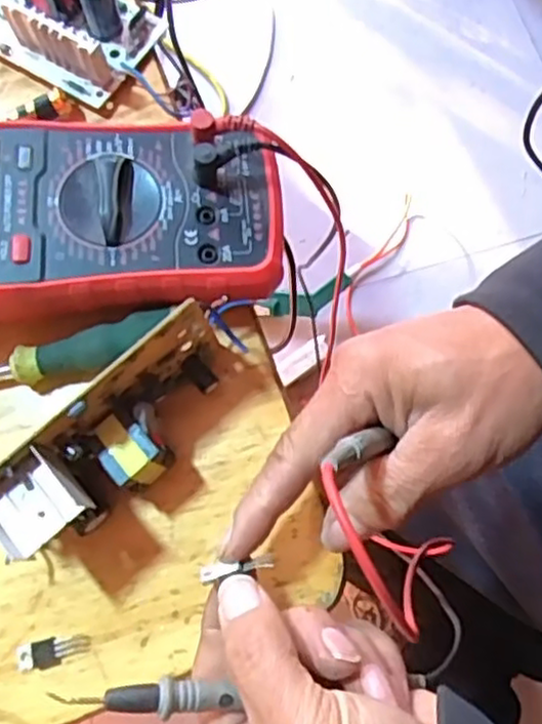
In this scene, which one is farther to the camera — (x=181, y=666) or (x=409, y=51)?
(x=409, y=51)

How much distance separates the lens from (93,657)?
0.32 meters

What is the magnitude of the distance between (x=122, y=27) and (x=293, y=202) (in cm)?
58.2

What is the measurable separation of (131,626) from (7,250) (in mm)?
171

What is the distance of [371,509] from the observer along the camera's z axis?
282 millimetres

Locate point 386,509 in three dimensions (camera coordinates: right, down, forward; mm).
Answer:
(45, 57, 280)

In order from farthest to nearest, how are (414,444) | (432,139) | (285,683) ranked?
(432,139) > (414,444) > (285,683)

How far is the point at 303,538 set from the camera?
1.067 feet

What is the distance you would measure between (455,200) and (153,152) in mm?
692

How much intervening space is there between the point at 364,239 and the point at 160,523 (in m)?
0.66

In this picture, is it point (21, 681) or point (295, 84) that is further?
point (295, 84)

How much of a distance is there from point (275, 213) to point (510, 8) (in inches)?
34.67

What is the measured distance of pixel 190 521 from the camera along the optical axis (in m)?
0.33

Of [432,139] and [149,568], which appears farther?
[432,139]

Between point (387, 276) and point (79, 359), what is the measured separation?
644 mm

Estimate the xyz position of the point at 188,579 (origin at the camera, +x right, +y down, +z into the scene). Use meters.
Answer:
(-0.036, 0.095, 0.324)

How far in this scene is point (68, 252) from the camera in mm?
312

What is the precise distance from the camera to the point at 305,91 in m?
0.98

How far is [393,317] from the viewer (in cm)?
91.2

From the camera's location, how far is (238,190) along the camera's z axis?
324mm

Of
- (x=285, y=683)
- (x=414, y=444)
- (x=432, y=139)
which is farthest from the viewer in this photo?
(x=432, y=139)

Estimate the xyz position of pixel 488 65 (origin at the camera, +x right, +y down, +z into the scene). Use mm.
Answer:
(314, -429, 980)

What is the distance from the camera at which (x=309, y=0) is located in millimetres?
990
